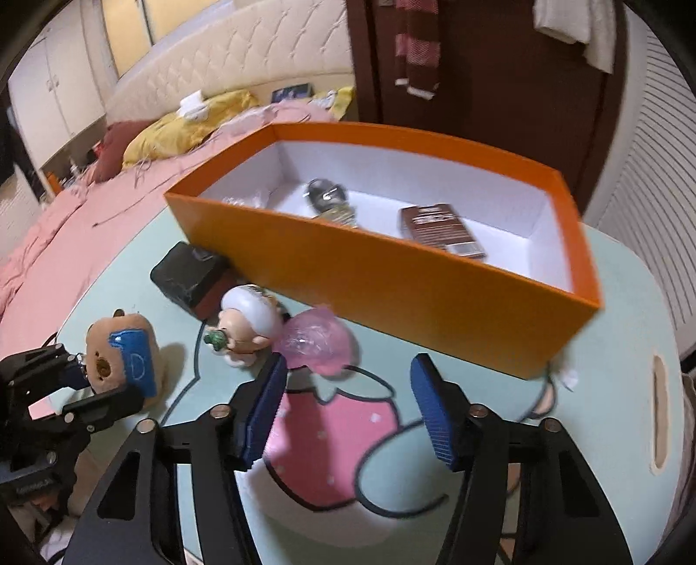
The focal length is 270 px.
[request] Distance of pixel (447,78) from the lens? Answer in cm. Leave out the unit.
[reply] 52
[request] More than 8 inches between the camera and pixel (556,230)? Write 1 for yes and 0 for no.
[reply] 0
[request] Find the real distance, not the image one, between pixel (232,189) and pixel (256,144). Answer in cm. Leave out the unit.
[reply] 5
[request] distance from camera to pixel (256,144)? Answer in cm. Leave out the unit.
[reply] 20
